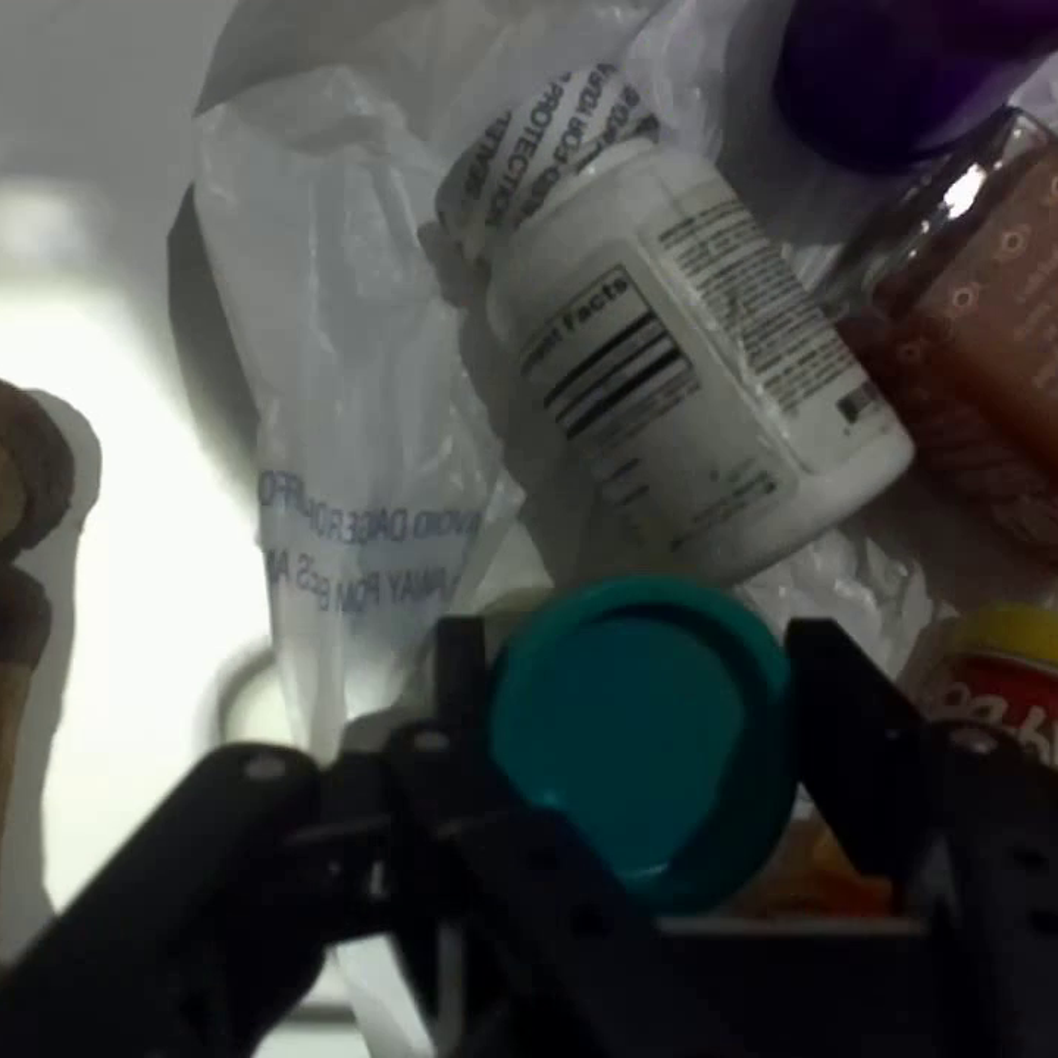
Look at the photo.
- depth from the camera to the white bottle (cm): 16
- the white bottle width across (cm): 5
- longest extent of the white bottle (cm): 8
